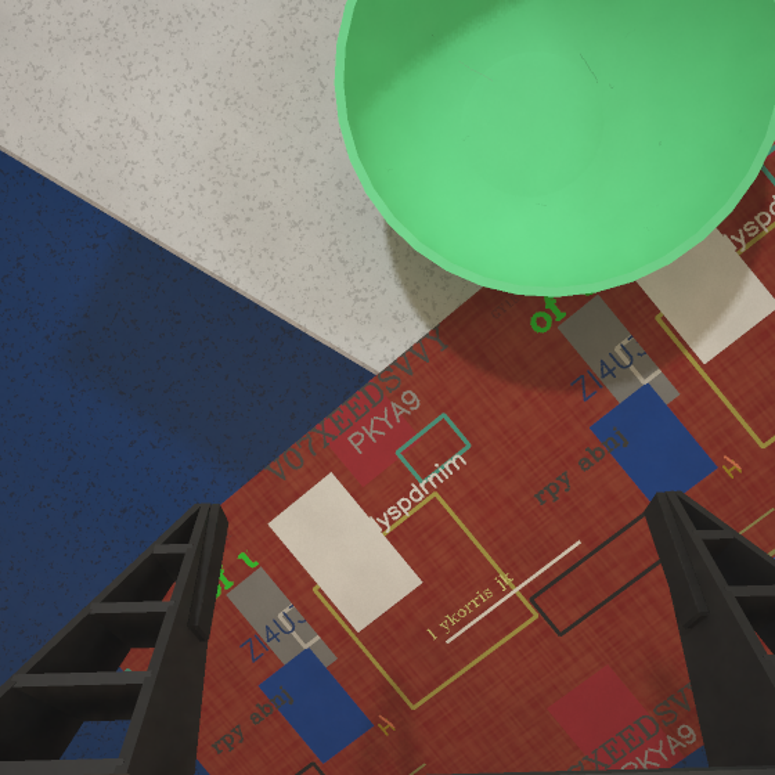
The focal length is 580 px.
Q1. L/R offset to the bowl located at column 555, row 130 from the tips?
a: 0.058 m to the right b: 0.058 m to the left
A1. a

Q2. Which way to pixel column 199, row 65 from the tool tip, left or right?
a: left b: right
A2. a

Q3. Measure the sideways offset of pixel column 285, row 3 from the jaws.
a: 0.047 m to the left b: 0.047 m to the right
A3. a

